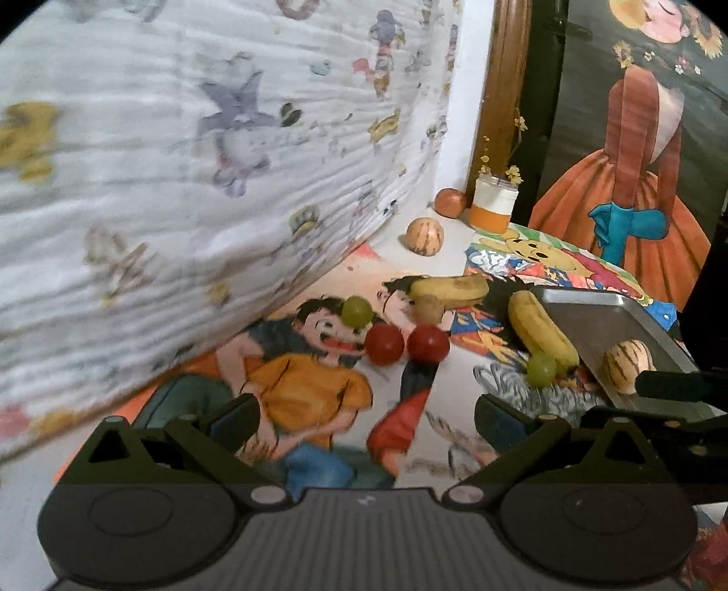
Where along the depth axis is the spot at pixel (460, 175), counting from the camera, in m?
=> approximately 0.663 metres
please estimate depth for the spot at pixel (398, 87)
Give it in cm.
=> approximately 27.2 centimetres
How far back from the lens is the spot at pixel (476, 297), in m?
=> approximately 0.324 metres
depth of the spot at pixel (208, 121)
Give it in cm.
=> approximately 12.1 centimetres
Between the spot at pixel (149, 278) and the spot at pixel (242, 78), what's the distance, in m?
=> approximately 0.103 metres
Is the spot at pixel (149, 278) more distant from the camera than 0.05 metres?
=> yep
